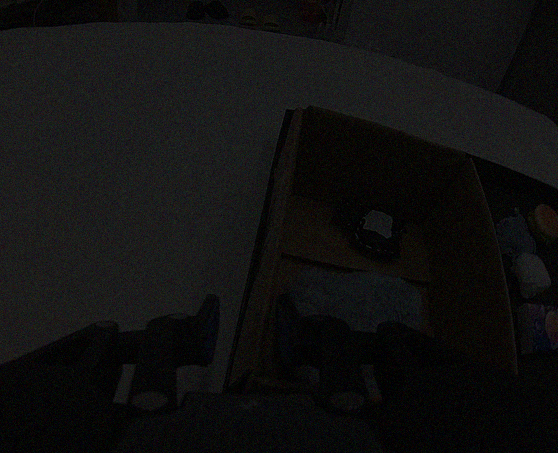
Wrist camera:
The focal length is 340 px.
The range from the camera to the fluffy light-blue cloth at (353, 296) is 0.18 m.
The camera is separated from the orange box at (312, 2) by 1.78 m.
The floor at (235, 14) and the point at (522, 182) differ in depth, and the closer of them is the point at (522, 182).
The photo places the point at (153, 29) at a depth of 0.56 m.
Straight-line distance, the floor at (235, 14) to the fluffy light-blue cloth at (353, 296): 2.16 m.
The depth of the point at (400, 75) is 0.57 m.
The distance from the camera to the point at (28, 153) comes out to 0.32 m.
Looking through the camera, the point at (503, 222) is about 0.33 m away.
